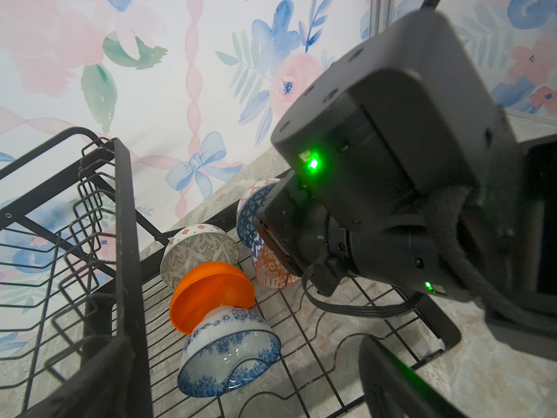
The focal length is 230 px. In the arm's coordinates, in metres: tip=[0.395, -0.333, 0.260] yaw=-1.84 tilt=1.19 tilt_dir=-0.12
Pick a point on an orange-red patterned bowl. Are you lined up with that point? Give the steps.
Orange-red patterned bowl: at (274, 271)
Going straight down, the gripper lands at: (315, 398)
Gap right in the image ≈ -0.014 m
Gap up in the image ≈ 0.105 m
Image right, in the arm's axes = (cos(yaw), sin(yaw)) = (cos(-1.84), sin(-1.84)) = (-0.266, -0.964)
Image up, in the arm's axes = (-sin(yaw), cos(yaw)) = (0.964, -0.266)
Move = gap right · image right + gap up · image up = -0.014 · (-0.266, -0.964) + 0.105 · (0.964, -0.266) = (0.105, -0.014) m
Target = tip + move = (0.395, -0.333) + (0.105, -0.014) = (0.500, -0.347) m
Length of the move = √(0.105² + (-0.014)²) = 0.106 m
Lined up (within 0.02 m)? 0.106 ≥ 0.02, so no
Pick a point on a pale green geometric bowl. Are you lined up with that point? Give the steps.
Pale green geometric bowl: at (198, 253)
Going straight down, the gripper lands at: (315, 398)
Gap right in the image ≈ -0.112 m
Gap up in the image ≈ 0.143 m
Image right, in the arm's axes = (cos(yaw), sin(yaw)) = (cos(-1.84), sin(-1.84)) = (-0.266, -0.964)
Image up, in the arm's axes = (-sin(yaw), cos(yaw)) = (0.964, -0.266)
Move = gap right · image right + gap up · image up = -0.112 · (-0.266, -0.964) + 0.143 · (0.964, -0.266) = (0.168, 0.070) m
Target = tip + move = (0.395, -0.333) + (0.168, 0.070) = (0.563, -0.263) m
Length of the move = √(0.168² + 0.070²) = 0.182 m
Lined up (within 0.02 m)? 0.182 ≥ 0.02, so no
